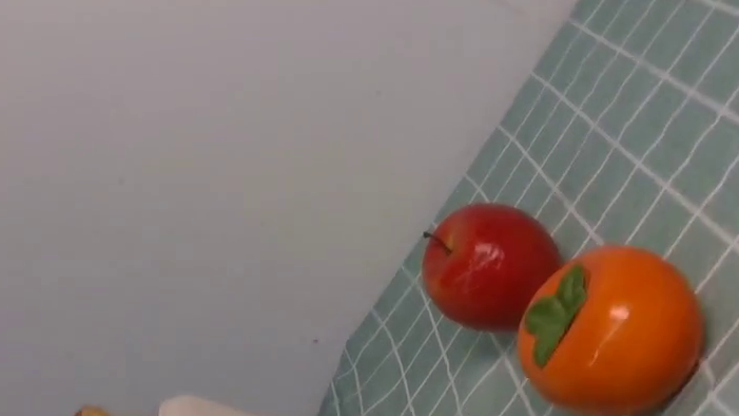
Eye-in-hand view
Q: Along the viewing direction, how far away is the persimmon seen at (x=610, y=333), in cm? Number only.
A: 41
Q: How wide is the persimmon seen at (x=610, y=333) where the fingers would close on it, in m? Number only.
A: 0.08
